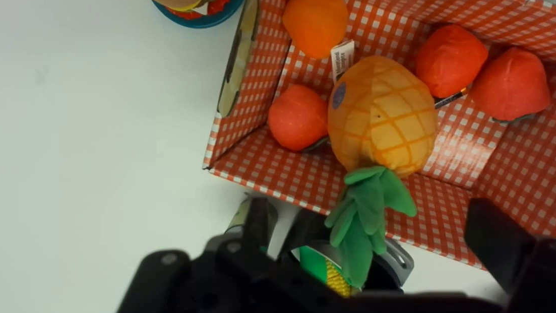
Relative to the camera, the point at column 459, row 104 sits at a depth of 12.8in.
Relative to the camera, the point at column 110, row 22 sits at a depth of 14.0in.
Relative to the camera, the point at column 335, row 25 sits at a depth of 11.1in.
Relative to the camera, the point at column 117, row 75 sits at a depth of 14.5in.
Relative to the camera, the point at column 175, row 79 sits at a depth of 14.3in.
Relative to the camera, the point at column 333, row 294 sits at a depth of 3.4in.
